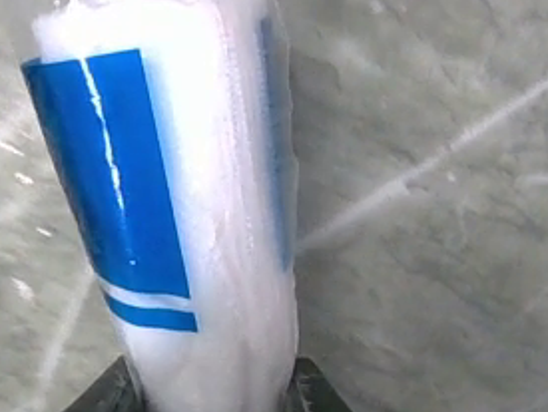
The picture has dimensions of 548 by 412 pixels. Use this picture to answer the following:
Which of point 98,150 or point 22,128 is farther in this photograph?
point 22,128

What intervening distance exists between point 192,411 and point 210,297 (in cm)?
2.0

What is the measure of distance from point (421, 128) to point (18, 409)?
11.0cm

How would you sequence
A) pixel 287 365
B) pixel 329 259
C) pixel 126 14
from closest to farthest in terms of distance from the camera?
pixel 126 14 < pixel 287 365 < pixel 329 259

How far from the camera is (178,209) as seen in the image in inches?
4.32

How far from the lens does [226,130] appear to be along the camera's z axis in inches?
4.26

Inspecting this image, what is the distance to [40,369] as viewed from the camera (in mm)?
172

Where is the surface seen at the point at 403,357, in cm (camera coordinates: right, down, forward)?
(2.6, 3.1, 15.8)

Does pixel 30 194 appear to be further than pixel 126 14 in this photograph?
Yes

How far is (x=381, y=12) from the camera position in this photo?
0.14 m

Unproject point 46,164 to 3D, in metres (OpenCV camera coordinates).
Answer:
(-0.046, -0.008, 0.158)

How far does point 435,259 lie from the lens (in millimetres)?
152

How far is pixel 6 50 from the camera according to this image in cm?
15.3

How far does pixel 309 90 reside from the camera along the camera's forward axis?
14.7 cm

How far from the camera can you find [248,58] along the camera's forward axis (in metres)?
0.11

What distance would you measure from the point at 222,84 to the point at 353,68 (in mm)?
44

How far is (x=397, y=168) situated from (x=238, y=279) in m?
0.05

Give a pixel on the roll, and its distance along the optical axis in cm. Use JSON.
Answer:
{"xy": [178, 202], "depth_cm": 10.9}
